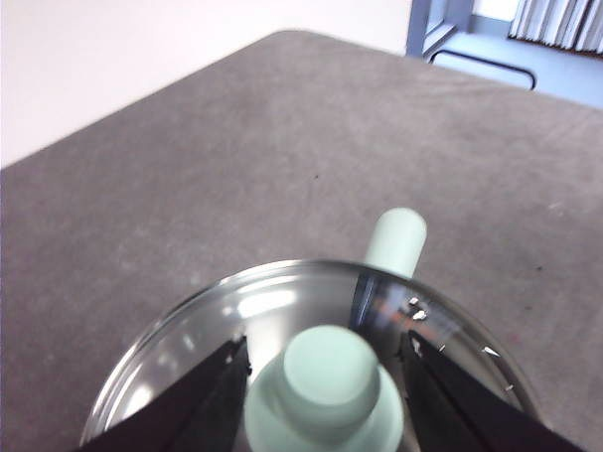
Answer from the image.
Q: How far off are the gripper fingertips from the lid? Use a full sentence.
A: The gap from the gripper tips to the lid is around 0.083m.
